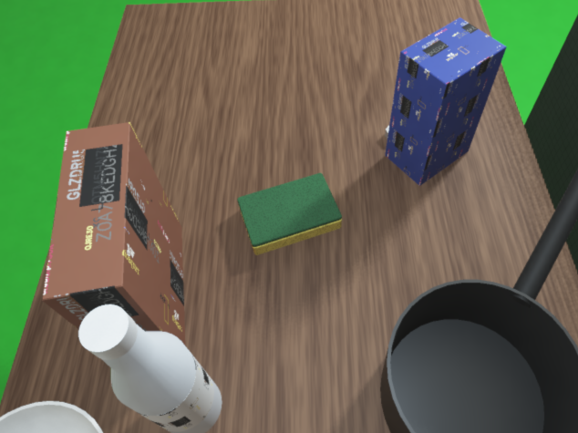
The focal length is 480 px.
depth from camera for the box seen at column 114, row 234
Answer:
39.1 cm
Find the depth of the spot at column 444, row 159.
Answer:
61.4 cm
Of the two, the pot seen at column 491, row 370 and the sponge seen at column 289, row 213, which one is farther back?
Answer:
The sponge
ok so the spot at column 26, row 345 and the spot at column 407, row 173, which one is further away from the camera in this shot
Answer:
The spot at column 407, row 173
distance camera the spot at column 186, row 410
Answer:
41.0 cm
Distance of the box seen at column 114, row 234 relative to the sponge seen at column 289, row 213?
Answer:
24.0 cm
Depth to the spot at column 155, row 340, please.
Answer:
35.8 cm
